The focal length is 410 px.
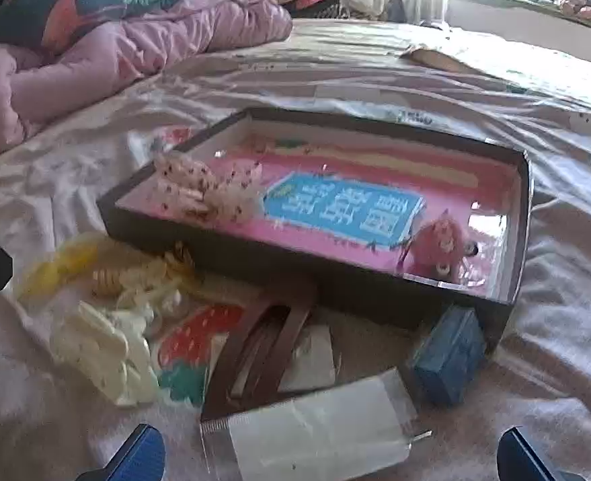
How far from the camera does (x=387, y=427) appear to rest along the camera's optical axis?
15.3 cm

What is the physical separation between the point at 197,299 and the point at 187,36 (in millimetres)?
995

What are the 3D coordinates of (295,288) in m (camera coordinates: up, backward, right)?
(-0.026, -0.222, 0.000)

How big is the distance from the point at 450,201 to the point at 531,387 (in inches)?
7.44

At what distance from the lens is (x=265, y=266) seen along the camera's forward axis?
0.794 ft

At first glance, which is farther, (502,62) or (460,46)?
(460,46)

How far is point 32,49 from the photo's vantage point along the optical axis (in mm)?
711

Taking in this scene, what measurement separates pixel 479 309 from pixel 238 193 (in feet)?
0.620

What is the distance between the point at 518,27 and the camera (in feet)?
7.151

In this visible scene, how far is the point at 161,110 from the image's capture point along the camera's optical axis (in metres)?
0.594

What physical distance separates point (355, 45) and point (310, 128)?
0.797 metres

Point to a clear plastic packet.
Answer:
(321, 447)

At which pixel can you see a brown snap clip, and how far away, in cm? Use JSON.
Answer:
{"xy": [261, 353], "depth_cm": 18.7}

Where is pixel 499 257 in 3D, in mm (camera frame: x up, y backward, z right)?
(-8, -267, 143)

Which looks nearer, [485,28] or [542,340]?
[542,340]

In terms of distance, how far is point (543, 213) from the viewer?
11.53 inches

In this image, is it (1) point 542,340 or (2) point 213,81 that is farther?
(2) point 213,81

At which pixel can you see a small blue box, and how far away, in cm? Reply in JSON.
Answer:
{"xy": [449, 353], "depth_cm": 16.9}

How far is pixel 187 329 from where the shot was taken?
23.0 cm

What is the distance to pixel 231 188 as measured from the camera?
0.306 m
